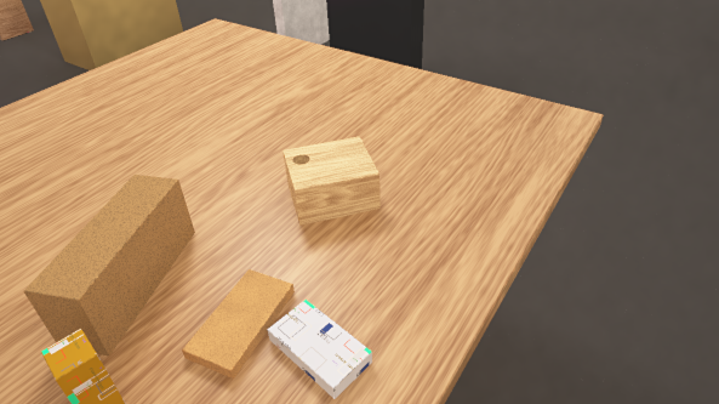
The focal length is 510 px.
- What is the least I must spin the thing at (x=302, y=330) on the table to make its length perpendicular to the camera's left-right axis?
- 45°
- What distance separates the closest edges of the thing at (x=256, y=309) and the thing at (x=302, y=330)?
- 0.010 m
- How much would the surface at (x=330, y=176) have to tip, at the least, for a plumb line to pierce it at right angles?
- 1°
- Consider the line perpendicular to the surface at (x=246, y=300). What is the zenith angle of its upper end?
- 0°
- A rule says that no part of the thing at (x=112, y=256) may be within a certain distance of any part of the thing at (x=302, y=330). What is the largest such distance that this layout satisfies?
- 0.180 m
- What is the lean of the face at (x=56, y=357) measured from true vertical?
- 90°
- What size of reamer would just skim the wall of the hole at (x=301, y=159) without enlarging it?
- 0.027 m
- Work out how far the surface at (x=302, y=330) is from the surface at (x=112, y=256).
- 0.238 m
